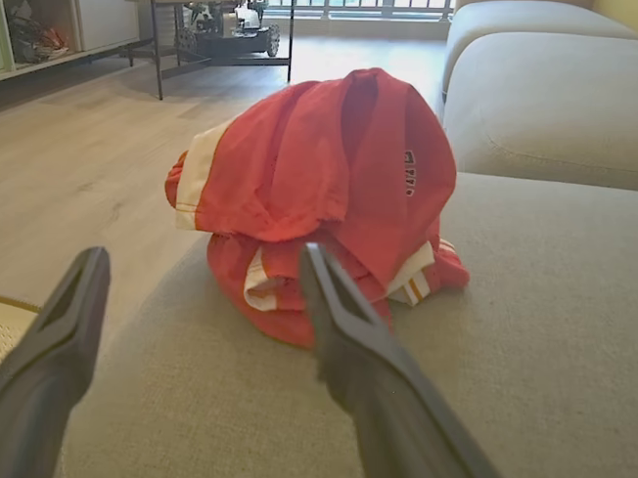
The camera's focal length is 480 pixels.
(1) Work out how far the garment at column 327, row 190 is from the camera's viewpoint. In m, please.
Solution: Roughly 0.28 m.
(2) Work out how far point column 188, row 19 is from the camera's viewpoint. In m, please.
Solution: Roughly 2.73 m.
(3) Work out how far point column 296, row 407 is from the camera's viewpoint. In m, please.
Solution: Roughly 0.28 m.
(4) Work out how far point column 132, row 123 is from the camera's viewpoint. In m, please.
Solution: Roughly 1.79 m.
(5) Work out how far point column 71, row 115 is from the camera's viewpoint. In m, please.
Solution: Roughly 1.85 m.
(6) Work out how far point column 442, row 2 is from the camera's viewpoint. In m, please.
Solution: Roughly 3.43 m.
